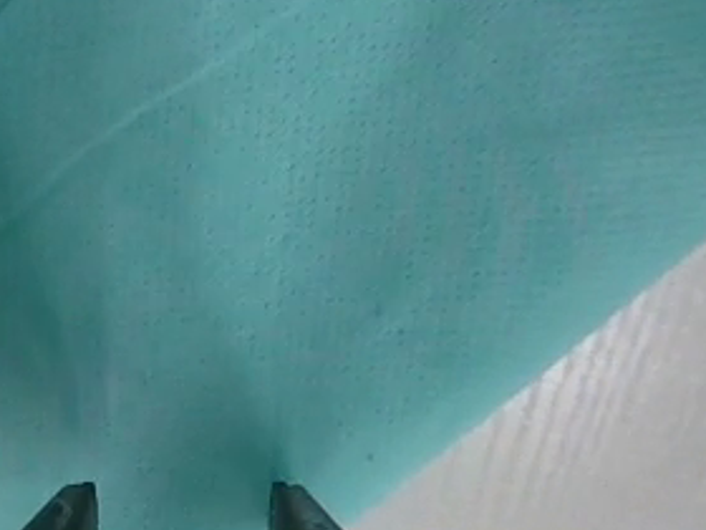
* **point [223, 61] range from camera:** 138 millimeters
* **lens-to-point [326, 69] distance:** 140 millimeters
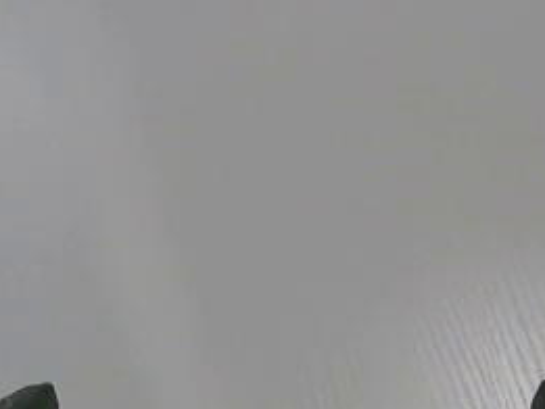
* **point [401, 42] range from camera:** 379 millimeters
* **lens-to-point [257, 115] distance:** 368 millimeters
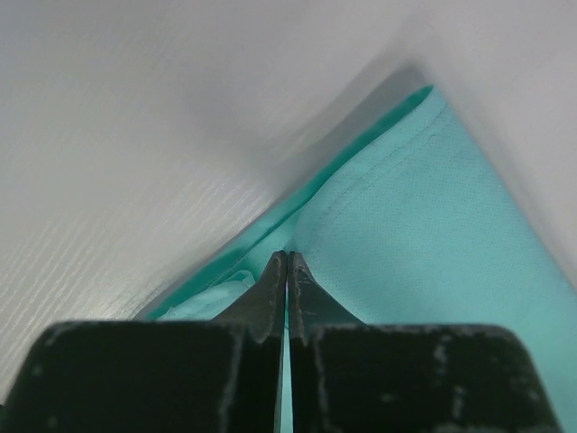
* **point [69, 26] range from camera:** 154 millimeters
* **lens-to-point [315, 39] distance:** 159 millimeters
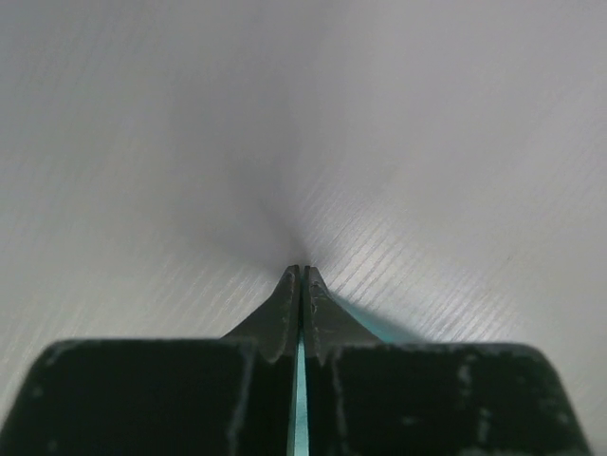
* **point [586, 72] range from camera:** 132 millimeters
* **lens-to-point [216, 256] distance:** 146 millimeters
